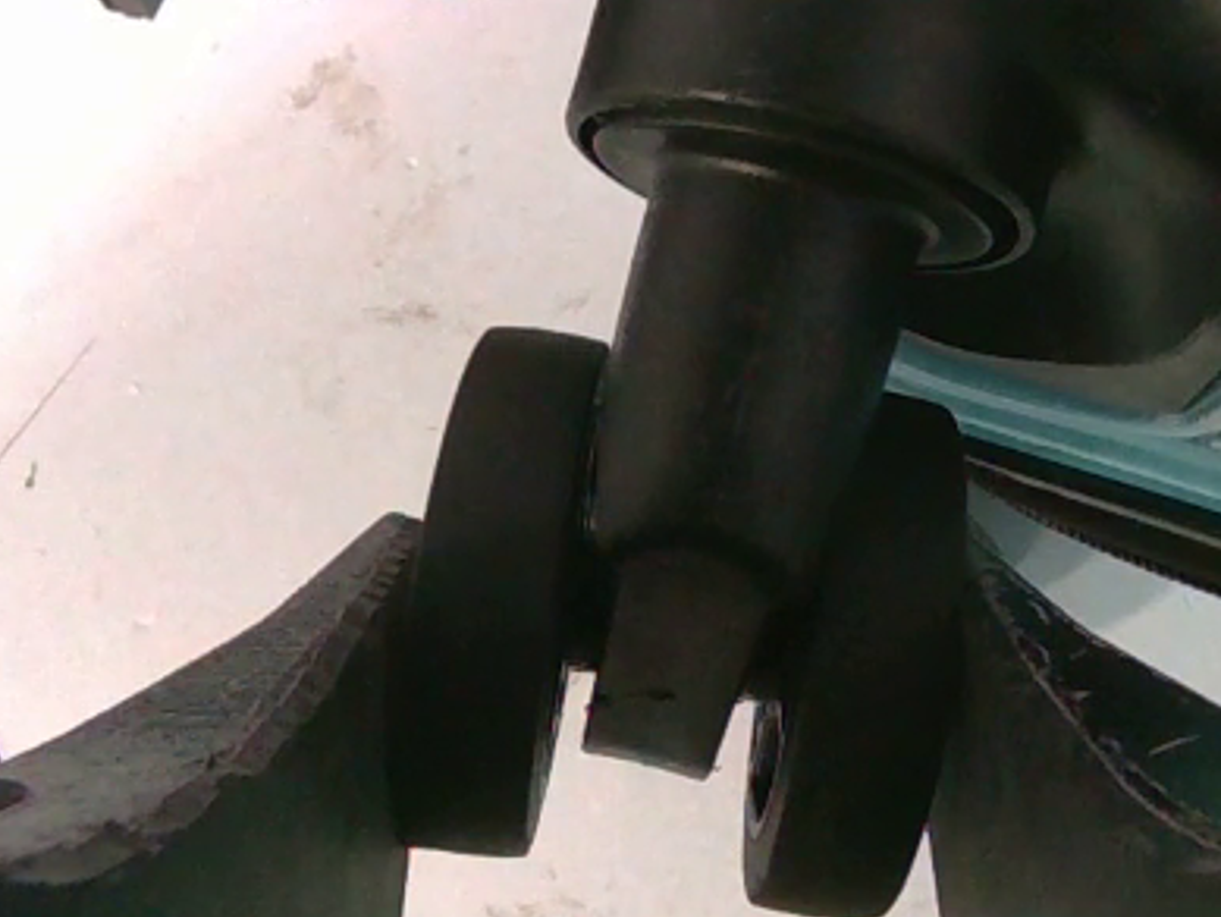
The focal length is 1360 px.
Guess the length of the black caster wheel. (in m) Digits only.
0.048
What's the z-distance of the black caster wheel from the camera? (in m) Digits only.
0.117
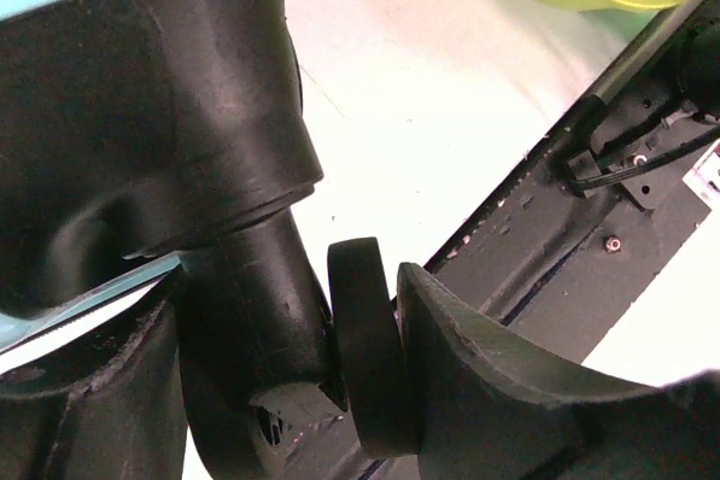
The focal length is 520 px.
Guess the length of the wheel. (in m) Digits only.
0.052
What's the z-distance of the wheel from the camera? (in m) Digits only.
0.116
